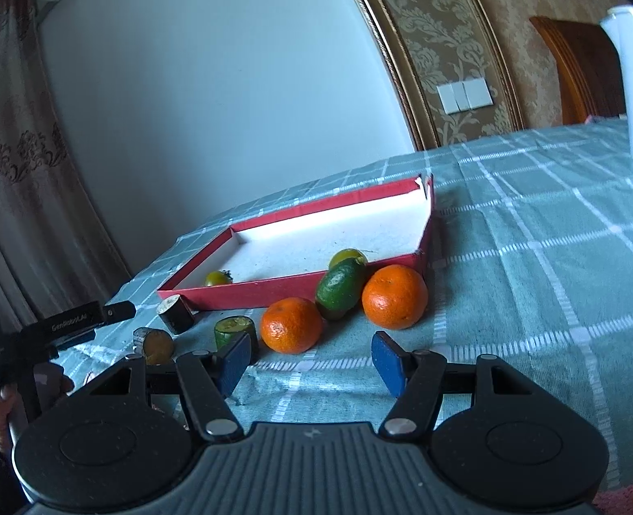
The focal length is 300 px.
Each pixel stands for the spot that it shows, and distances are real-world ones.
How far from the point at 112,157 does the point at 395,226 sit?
117.9cm

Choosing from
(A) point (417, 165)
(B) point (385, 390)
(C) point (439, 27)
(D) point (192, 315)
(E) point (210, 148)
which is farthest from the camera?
(E) point (210, 148)

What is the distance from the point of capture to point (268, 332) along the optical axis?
0.211 m

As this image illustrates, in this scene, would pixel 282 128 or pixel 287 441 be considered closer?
pixel 287 441

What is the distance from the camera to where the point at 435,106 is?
0.790m

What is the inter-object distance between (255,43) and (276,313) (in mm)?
965

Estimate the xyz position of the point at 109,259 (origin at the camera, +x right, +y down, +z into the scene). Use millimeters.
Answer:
(-896, 3, 1099)

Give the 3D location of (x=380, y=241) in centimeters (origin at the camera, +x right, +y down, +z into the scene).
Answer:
(6.9, -1.7, 32.4)

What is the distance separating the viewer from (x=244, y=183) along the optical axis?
3.325ft

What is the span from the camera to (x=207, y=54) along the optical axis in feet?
2.708

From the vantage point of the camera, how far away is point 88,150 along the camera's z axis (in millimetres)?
962

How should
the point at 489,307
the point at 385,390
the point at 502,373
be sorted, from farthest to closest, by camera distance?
the point at 489,307, the point at 385,390, the point at 502,373

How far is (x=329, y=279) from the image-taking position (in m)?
0.215

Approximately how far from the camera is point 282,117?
911 millimetres

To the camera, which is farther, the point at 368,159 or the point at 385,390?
the point at 368,159

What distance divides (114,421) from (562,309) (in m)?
0.222

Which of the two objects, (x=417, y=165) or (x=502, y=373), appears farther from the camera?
(x=417, y=165)

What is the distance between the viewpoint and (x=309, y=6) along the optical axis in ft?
2.414

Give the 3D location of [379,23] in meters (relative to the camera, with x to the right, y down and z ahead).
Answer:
(0.186, -0.690, 0.685)

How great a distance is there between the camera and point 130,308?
0.861 feet

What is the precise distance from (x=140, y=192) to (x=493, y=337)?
1.232m

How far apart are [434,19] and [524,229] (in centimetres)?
84.2

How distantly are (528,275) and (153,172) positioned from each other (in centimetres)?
118.1
